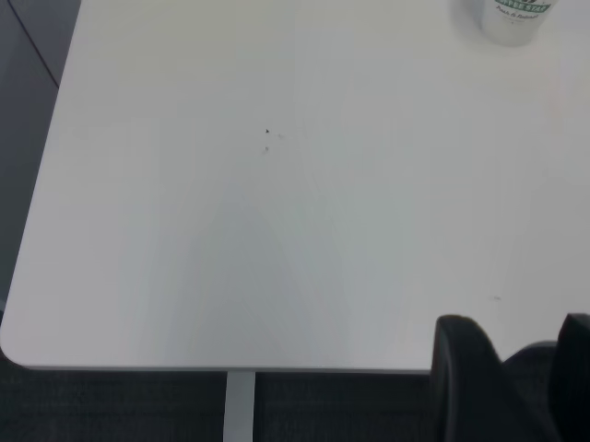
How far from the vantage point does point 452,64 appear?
61.5 centimetres

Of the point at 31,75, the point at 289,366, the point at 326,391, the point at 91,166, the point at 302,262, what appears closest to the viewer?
the point at 289,366

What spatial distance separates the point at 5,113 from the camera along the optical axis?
100.8 centimetres

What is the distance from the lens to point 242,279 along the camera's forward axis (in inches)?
20.08

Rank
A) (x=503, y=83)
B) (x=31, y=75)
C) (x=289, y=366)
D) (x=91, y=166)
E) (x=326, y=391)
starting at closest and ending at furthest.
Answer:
(x=289, y=366) → (x=91, y=166) → (x=503, y=83) → (x=31, y=75) → (x=326, y=391)

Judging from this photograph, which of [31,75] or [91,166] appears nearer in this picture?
[91,166]

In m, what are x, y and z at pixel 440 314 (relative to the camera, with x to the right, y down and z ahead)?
(0.121, 0.076, 0.493)

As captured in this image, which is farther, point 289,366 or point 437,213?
point 437,213

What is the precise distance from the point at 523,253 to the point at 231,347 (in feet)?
0.90

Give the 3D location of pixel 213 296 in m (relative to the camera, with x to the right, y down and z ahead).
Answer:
(-0.078, 0.061, 0.503)

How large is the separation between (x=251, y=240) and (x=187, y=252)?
0.195 ft

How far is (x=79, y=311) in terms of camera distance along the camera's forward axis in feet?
1.64

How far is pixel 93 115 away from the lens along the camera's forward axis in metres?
0.59

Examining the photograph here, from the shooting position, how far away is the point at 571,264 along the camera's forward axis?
51.4 cm

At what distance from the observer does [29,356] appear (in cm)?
48.2

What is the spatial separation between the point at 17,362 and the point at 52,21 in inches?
32.78

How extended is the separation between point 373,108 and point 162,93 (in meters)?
0.22

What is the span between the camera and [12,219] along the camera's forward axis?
1.04m

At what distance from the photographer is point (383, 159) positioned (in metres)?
0.56

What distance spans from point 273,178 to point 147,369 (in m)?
0.21

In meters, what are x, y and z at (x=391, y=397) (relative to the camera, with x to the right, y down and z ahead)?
(0.197, 0.373, 1.246)

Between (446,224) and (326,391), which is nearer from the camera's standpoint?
(446,224)
